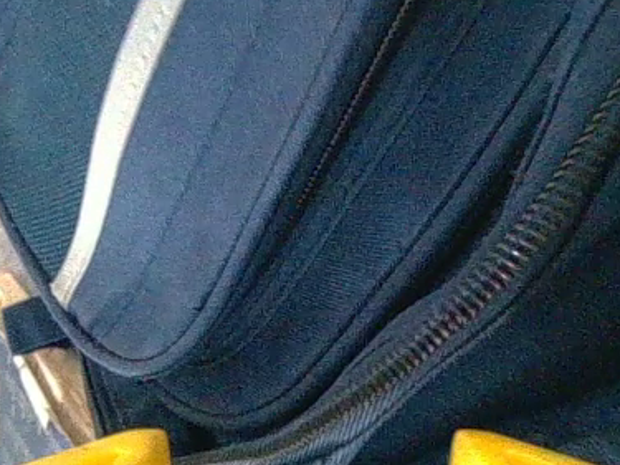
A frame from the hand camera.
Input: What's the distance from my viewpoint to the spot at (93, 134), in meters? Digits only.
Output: 0.207
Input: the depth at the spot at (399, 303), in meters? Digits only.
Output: 0.135
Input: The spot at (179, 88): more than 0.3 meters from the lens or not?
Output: no
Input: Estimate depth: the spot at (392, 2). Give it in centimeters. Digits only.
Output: 12.0
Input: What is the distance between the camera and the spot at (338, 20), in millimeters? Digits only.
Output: 127
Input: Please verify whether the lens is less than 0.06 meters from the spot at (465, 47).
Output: no
